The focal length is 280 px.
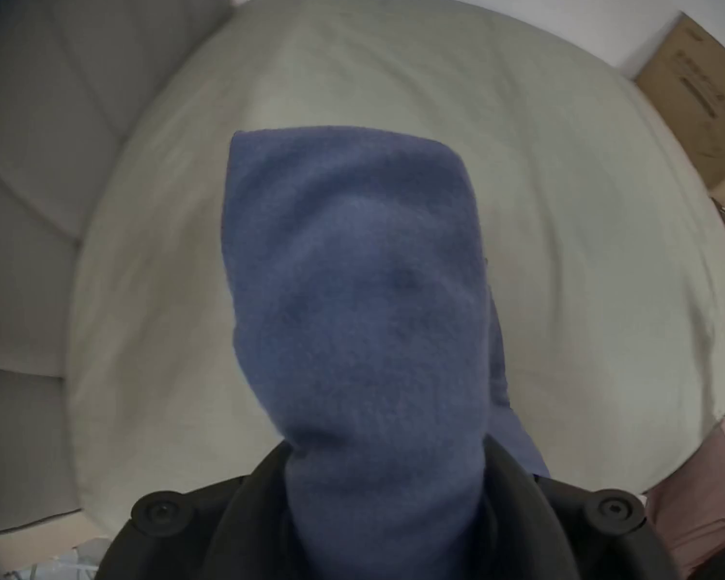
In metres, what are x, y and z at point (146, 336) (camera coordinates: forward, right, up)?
(0.196, -0.193, -0.040)

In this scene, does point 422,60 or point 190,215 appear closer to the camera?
point 190,215

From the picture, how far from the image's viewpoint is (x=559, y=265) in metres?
0.23

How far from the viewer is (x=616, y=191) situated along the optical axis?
0.29m

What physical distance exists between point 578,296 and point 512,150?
0.628 ft

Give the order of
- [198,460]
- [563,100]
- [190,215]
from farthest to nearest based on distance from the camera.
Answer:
[563,100] → [190,215] → [198,460]

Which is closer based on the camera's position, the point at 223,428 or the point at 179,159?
the point at 223,428

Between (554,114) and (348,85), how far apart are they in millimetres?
355

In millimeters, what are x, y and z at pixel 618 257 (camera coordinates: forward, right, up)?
(248, 326, 43)

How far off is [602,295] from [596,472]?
19.5 cm

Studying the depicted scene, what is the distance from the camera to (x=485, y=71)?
0.35 metres

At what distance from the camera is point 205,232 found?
0.21 metres

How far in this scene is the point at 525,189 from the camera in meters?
0.26

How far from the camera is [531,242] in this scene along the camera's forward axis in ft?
0.78

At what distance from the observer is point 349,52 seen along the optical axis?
32.4 centimetres

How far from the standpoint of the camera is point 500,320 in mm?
210

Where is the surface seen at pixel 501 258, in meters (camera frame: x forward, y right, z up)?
(0.227, 0.125, 0.029)

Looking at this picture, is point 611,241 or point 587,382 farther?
point 611,241

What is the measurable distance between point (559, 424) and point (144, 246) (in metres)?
0.42

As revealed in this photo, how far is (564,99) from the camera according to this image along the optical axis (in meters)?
0.37

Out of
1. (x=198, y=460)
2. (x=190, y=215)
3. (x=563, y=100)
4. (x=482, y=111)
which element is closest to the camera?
(x=198, y=460)

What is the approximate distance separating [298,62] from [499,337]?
0.44 m

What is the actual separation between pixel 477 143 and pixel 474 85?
0.16 meters
